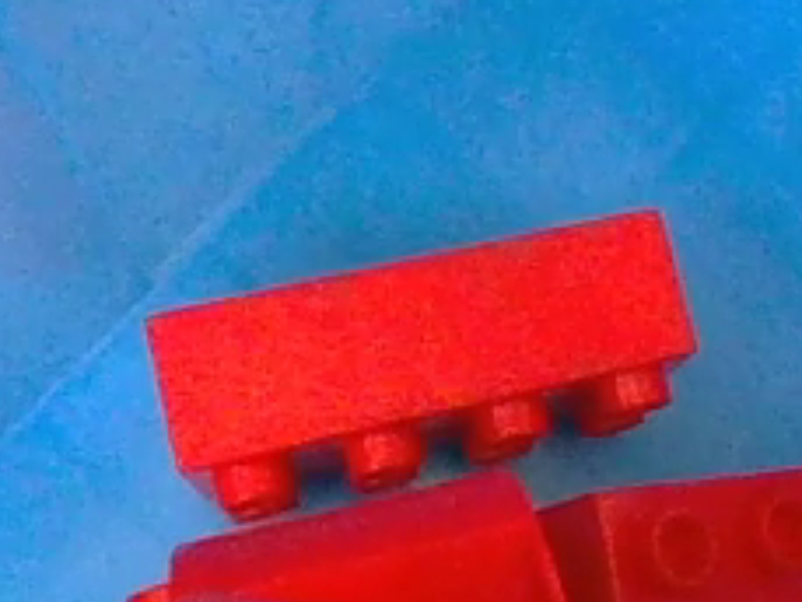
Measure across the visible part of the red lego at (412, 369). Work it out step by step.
True size ≈ 6.2 cm
Opposite edges: (168, 424), (684, 310)
Size in the image = √((684 − 168)² + (424 − 310)²) = 528 px
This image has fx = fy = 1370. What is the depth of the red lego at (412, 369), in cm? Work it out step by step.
Depth = focal length × true size ÷ size in the image = 1370 × 6.2 ÷ 528 = 16.1 cm
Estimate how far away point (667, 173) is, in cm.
20.5
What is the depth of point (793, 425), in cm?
20.1
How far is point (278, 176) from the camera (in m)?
0.20
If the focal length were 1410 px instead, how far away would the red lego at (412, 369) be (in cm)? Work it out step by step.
Depth = focal length × true size ÷ size in the image = 1410 × 6.2 ÷ 528 = 16.6 cm
